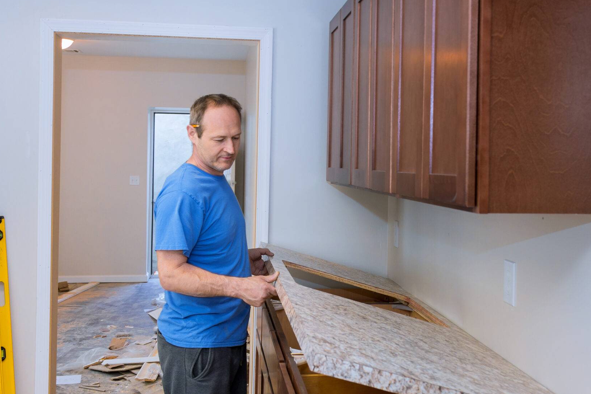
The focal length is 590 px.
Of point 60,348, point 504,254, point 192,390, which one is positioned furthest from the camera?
point 60,348

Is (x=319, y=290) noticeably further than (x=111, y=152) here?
No

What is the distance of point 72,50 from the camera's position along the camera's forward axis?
251 inches

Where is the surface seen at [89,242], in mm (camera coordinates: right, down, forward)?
(-2370, 521, 7000)

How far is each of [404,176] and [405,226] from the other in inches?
49.4

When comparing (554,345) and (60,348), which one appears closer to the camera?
(554,345)

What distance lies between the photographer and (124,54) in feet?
22.0

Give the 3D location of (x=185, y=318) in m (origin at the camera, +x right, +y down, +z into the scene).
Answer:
(-0.38, 0.42, 2.13)

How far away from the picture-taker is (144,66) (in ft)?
22.4

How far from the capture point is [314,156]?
122 inches

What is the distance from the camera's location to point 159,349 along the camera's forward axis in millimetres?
2173

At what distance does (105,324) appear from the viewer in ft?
17.9

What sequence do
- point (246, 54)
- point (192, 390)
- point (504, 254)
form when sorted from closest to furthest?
point (504, 254)
point (192, 390)
point (246, 54)

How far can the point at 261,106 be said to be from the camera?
3.04m

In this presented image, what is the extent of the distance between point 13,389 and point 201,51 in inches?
161

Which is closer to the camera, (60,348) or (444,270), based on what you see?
(444,270)

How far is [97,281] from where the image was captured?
7065 millimetres

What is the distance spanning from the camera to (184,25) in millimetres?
2955

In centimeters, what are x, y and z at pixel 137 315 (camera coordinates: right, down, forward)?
(-148, 111, 574)

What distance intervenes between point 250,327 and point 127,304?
3.18m

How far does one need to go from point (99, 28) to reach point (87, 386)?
8.00 ft

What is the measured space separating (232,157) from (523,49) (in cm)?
122

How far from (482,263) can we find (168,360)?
1.15 meters
